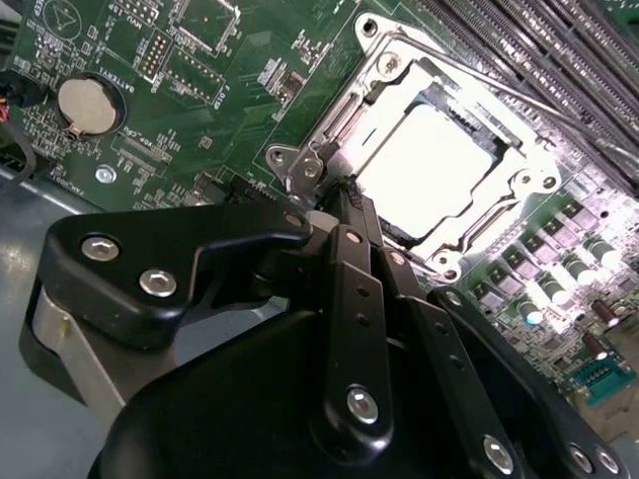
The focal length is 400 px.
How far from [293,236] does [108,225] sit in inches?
1.81

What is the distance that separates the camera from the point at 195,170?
0.526ft

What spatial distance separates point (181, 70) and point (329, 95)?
53 millimetres

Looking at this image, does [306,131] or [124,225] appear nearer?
[124,225]

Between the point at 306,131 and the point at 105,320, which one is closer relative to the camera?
the point at 105,320

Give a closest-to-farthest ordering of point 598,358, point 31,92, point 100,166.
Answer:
point 31,92
point 100,166
point 598,358

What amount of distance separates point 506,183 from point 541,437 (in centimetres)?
10.3

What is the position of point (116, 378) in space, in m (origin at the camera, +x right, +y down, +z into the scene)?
(-0.034, 0.023, 0.066)

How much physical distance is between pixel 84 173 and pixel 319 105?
0.324 feet

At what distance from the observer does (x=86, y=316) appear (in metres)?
0.072

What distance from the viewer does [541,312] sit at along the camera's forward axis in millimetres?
189

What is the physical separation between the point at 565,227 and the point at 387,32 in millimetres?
108

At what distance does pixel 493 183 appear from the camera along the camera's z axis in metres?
0.156

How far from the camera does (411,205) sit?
0.159 m

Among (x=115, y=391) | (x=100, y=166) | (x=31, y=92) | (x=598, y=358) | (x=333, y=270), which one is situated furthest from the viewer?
(x=598, y=358)

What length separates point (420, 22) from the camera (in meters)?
0.132

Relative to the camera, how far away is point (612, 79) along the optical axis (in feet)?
0.458

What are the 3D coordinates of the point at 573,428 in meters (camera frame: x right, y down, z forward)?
(0.055, 0.041, 0.086)

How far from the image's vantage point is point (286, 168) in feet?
0.517

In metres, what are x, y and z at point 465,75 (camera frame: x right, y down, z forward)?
(0.051, -0.058, 0.139)

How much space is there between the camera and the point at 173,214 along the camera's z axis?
0.308 feet

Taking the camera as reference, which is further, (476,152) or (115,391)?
(476,152)

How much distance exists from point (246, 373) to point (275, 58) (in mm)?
111
